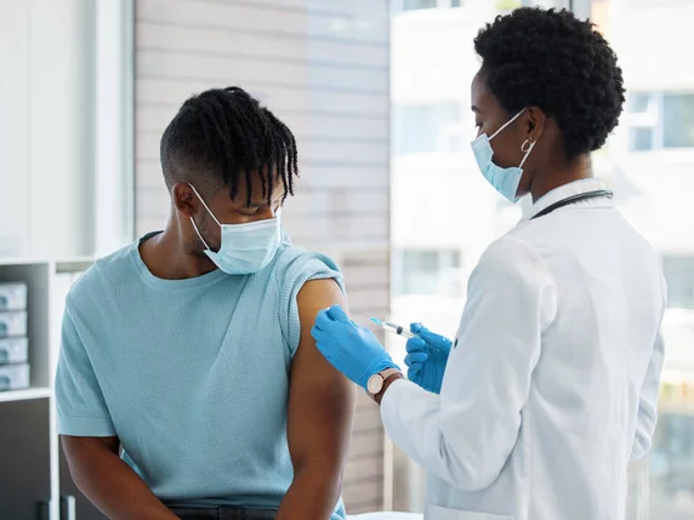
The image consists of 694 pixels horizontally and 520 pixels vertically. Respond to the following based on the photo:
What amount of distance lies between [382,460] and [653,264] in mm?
2264

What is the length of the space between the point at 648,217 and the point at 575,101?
1666mm

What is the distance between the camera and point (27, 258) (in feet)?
8.15

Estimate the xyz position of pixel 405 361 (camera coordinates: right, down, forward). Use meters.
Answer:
(0.10, 0.18, 1.61)

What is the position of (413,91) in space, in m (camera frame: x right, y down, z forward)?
(0.23, -0.58, 3.22)

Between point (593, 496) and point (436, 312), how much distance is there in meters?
2.01

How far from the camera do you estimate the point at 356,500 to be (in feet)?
11.1

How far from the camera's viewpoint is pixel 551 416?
3.89 ft

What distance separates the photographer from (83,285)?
155 centimetres

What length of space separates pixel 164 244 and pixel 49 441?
120 cm

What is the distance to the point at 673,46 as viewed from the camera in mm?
2705

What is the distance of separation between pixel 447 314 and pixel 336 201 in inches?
21.5

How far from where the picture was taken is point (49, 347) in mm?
2526

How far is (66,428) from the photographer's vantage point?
154 cm

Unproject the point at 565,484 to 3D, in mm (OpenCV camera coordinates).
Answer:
(284, 291, 1216)

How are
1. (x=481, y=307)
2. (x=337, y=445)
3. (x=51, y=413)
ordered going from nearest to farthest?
(x=481, y=307)
(x=337, y=445)
(x=51, y=413)

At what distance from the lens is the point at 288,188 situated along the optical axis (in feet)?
5.04

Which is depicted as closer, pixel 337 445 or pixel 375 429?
pixel 337 445

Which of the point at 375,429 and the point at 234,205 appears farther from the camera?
the point at 375,429

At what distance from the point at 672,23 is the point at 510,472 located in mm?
1905

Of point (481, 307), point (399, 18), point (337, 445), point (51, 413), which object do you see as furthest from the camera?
point (399, 18)

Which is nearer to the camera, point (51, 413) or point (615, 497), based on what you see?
point (615, 497)

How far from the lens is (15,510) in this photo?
2.48 meters
